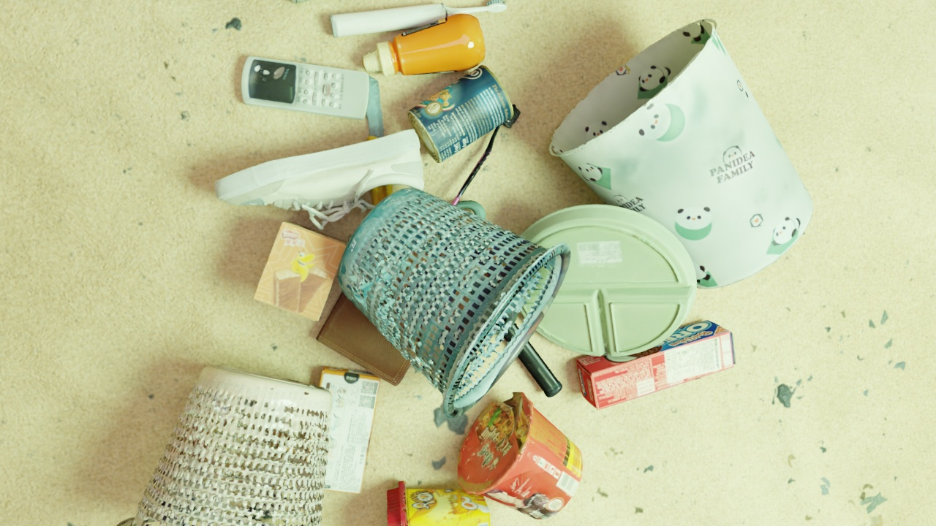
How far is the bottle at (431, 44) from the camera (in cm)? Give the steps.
Edge pixels: (366, 71), (483, 32)
Actual size ≈ 15.0 cm
Apparent size = √((483 - 366)² + (71 - 32)²) = 123 px
Focal length ≈ 670 px
Depth = focal length · actual size / apparent size = 670 · 15.0 / 123 = 81.7 cm
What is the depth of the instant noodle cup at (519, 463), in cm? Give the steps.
Edge pixels: (473, 421), (562, 509)
Actual size ≈ 15.7 cm
Apparent size = √((562 - 473)² + (509 - 421)²) = 125 px
Depth = focal length · actual size / apparent size = 670 · 15.7 / 125 = 84.2 cm
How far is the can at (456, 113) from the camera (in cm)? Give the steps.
Edge pixels: (421, 142), (503, 88)
Actual size ≈ 12.0 cm
Apparent size = √((503 - 421)² + (142 - 88)²) = 98 px
Depth = focal length · actual size / apparent size = 670 · 12.0 / 98 = 82.0 cm
